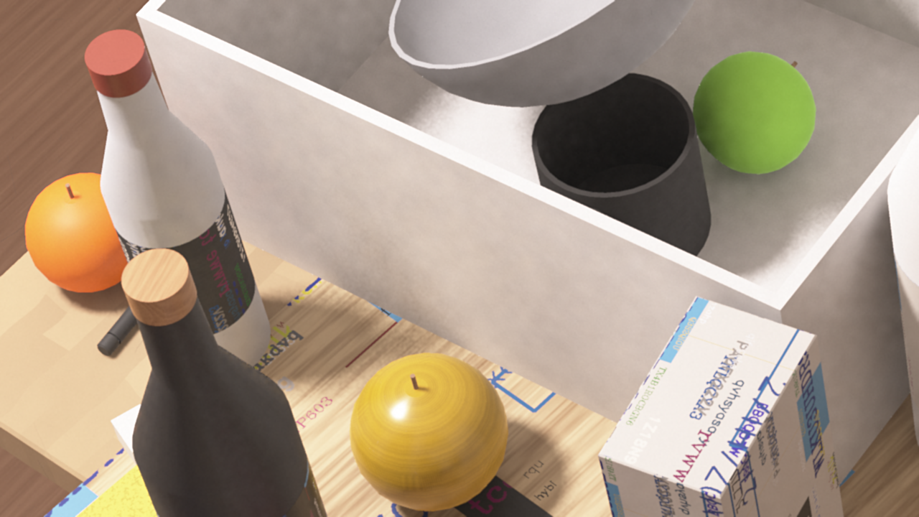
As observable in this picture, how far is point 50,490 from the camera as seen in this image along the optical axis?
9.030 feet

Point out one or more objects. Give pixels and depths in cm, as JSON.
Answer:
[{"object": "mug", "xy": [627, 156], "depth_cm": 197.0}]

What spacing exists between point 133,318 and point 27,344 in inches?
2.41

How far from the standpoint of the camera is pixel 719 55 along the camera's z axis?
201.9 centimetres

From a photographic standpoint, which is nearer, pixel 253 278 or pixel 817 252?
pixel 817 252

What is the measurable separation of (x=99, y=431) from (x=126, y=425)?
0.093ft

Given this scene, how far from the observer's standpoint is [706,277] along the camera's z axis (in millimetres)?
1707

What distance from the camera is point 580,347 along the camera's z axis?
183.8cm

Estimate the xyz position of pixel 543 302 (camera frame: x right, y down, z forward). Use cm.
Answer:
(4.3, 2.2, 182.7)

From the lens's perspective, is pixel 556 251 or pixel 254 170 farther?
pixel 254 170

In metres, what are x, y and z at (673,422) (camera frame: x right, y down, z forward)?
(0.098, 0.075, 1.656)

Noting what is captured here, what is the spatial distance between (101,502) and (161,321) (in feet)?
0.911

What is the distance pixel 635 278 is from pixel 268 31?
0.319 metres

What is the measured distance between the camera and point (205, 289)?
1.877 m

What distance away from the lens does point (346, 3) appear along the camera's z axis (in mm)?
2023

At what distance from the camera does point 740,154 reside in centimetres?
192.5

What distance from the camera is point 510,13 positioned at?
6.490ft

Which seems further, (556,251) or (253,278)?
(253,278)
